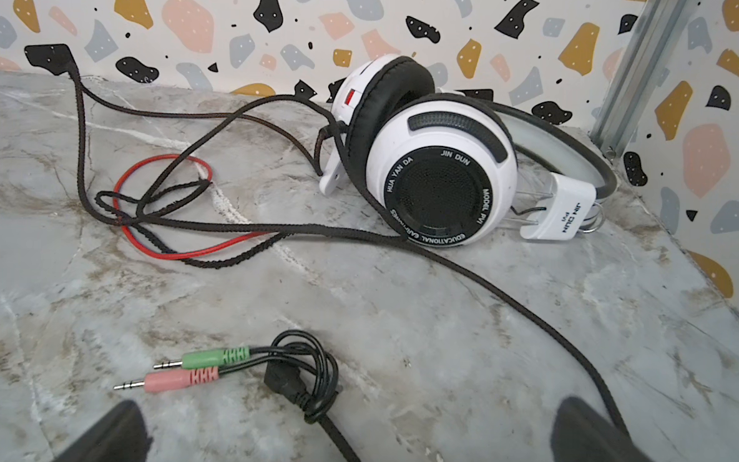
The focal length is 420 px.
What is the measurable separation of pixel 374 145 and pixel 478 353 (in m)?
0.13

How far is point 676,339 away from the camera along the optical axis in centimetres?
27.7

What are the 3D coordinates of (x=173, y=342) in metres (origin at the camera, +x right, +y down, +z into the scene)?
(-0.107, 0.055, 0.231)

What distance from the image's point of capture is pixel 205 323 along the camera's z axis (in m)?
0.24

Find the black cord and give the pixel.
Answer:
(82, 136)

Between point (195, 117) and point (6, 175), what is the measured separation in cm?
15.5

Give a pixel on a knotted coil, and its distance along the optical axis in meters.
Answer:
(303,379), 0.222 meters

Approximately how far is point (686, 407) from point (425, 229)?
163 millimetres

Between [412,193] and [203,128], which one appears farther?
[203,128]

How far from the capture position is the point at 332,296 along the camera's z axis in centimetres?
26.6

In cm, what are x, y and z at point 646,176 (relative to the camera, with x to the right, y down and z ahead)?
(30.4, -5.9, 47.5)

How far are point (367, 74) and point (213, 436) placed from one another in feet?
0.74

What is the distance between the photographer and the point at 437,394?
0.23 m

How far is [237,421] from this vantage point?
0.21 metres

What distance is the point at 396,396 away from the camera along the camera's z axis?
226 millimetres

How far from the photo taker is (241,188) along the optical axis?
331 mm

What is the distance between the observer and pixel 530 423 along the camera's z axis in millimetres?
226

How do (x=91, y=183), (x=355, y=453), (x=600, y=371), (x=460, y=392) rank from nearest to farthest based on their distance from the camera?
(x=355, y=453) < (x=460, y=392) < (x=600, y=371) < (x=91, y=183)

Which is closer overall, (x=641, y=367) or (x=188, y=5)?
(x=641, y=367)
